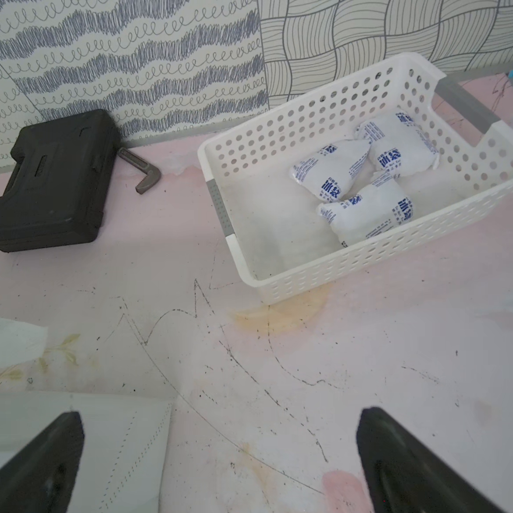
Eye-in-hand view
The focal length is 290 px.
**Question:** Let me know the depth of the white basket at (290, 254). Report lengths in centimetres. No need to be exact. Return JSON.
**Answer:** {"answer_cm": 38}

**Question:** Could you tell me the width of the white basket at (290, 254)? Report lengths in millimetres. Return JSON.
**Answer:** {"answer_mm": 298}

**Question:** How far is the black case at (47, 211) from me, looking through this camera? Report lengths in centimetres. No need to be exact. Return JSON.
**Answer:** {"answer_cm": 44}

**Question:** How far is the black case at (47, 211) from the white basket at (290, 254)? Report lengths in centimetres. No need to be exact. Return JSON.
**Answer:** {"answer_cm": 36}

